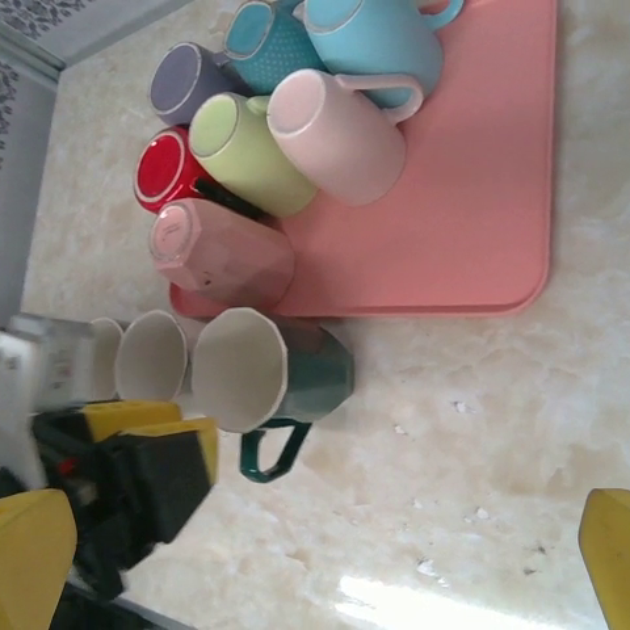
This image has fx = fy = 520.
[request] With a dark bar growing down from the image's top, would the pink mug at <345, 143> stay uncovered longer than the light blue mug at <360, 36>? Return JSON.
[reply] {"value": "yes"}
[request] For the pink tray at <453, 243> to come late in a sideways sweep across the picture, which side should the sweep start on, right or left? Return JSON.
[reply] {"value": "left"}
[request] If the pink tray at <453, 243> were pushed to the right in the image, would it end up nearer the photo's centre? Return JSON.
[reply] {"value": "no"}
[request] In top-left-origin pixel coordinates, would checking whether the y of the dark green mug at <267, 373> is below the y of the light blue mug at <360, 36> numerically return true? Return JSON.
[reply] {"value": "no"}
